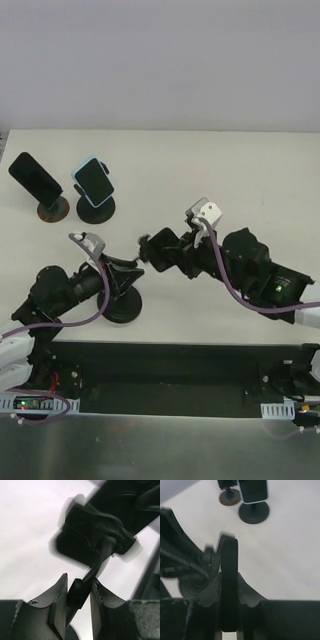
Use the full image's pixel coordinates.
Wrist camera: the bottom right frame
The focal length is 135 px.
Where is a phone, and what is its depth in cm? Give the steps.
Position in the image: (229, 561)
Edges: (229, 538), (229, 631)
Size in pixels = 631 - 538 = 93 px
Actual size ≈ 7.7 cm
Distance from the camera = focal length · actual size / size in pixels = 135 · 7.7 / 93 = 11.2 cm
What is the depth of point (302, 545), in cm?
40.6
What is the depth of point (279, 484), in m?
0.54
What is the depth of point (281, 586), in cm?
36.0
